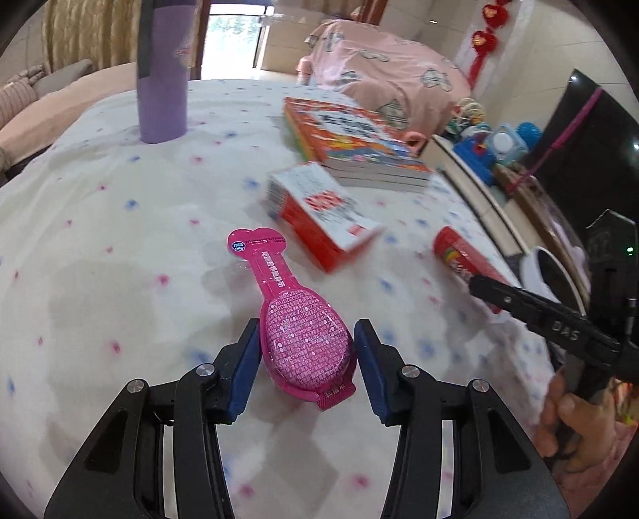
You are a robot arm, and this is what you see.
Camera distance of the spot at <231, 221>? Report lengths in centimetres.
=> 17.6 centimetres
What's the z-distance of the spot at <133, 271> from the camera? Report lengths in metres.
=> 0.133 metres
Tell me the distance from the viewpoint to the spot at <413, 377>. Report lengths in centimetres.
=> 6.9 centimetres
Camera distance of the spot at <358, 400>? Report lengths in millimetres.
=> 123 millimetres
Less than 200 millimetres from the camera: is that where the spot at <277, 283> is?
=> yes
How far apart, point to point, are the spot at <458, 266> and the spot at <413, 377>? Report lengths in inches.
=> 5.7 inches
